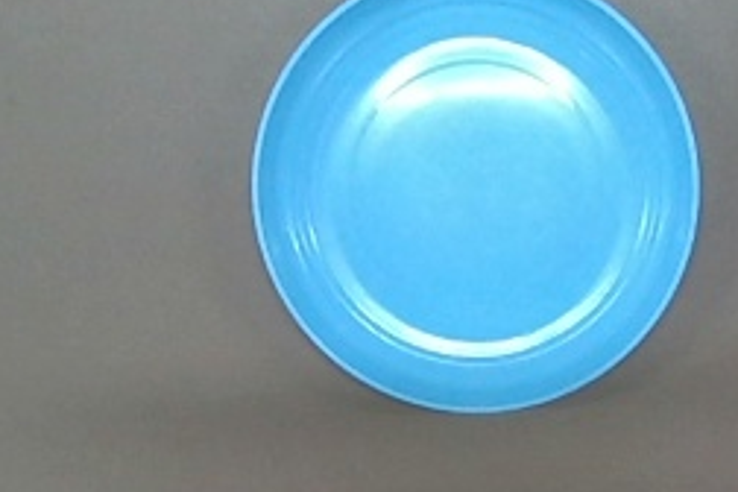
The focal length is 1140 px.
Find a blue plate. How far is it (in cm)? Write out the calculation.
Pixel: (475, 174)
Opposite edges: (253, 187), (698, 187)
Apparent span = 698 − 253 = 445 px
Actual span ≈ 19.7 cm
Depth = focal length × actual span ÷ apparent span = 1140 × 19.7 ÷ 445 = 50.5 cm
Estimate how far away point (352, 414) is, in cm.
54.7
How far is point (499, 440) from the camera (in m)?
0.55
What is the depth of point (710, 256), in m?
0.54
